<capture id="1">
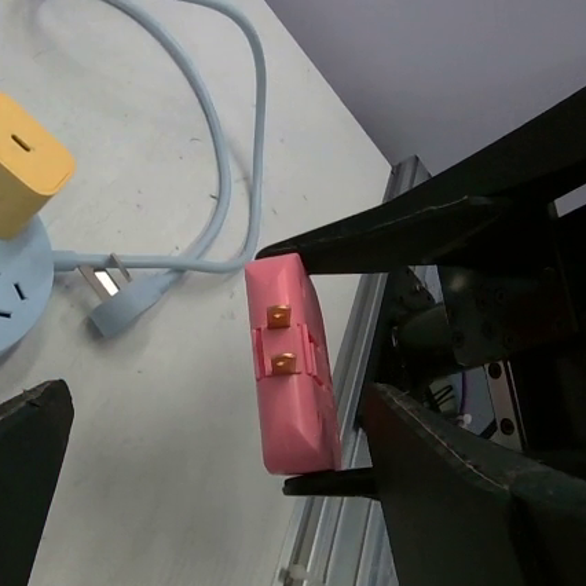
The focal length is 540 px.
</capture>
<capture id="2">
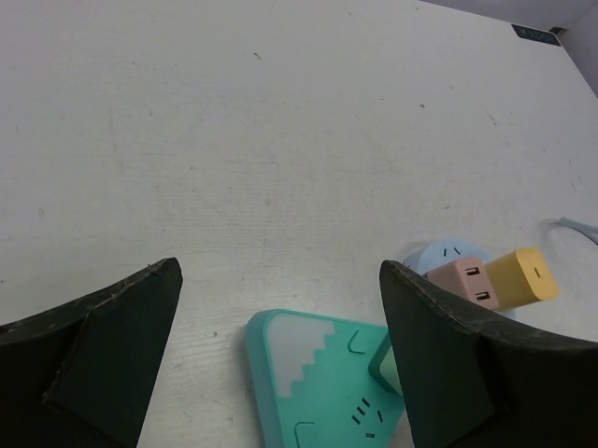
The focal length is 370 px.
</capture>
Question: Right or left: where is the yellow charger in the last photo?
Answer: Right.

